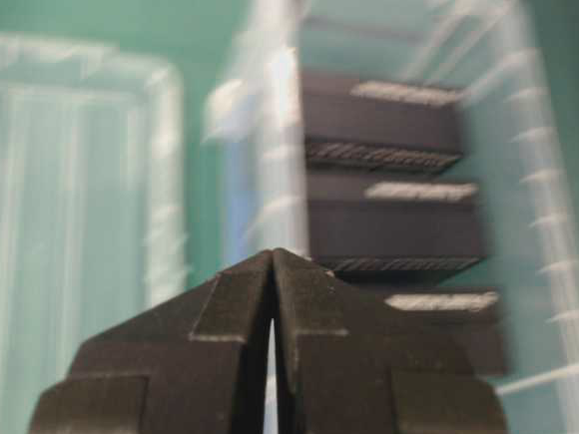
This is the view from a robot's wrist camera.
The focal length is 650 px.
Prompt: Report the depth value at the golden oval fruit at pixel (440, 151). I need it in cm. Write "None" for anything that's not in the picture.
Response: None

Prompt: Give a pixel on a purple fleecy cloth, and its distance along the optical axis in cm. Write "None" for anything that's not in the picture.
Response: None

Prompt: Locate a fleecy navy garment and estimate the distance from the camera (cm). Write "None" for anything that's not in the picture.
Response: None

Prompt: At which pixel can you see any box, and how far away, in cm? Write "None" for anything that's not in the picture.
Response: (409, 183), 43.6 cm

